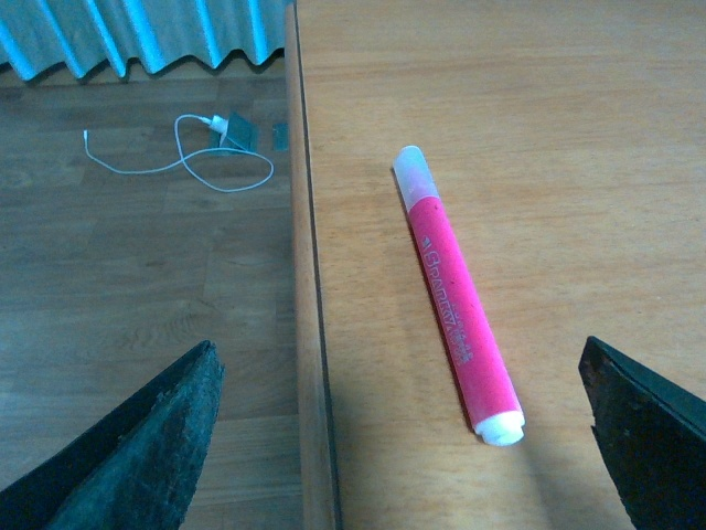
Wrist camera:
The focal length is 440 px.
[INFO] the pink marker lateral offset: Right: 0.027 m
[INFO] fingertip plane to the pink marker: 0.051 m
